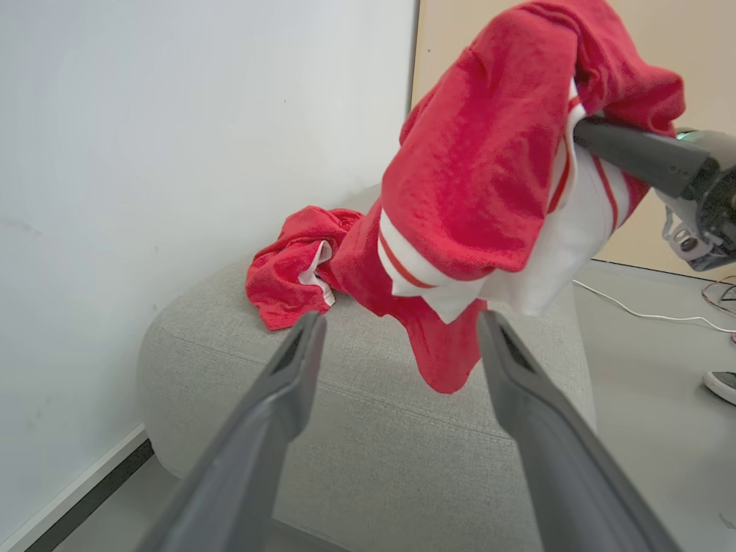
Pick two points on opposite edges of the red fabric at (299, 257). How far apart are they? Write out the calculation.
True size ≈ 15.7 cm
Edges: (274, 329), (317, 207)
Apparent size = √((317 - 274)² + (329 - 207)²) = 129 px
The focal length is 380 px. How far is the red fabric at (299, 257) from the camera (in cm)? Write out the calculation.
Depth = focal length · true size / apparent size = 380 · 15.7 / 129 = 46.2 cm
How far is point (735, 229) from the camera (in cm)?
16.4
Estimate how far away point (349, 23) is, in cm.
93.8
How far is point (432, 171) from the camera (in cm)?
15.8
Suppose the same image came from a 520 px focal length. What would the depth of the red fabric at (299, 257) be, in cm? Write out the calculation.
Depth = focal length · true size / apparent size = 520 · 15.7 / 129 = 63.3 cm
